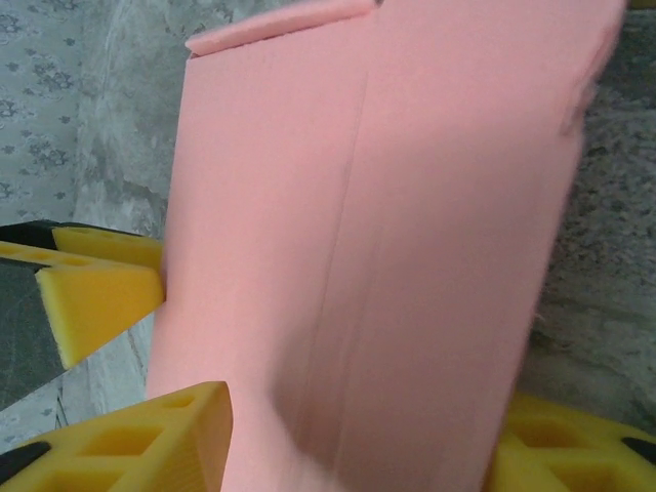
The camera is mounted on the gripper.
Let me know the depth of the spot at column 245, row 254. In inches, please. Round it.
Looks like 5 inches.
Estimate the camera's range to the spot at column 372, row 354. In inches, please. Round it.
Roughly 3 inches.
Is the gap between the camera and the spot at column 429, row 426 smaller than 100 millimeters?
yes
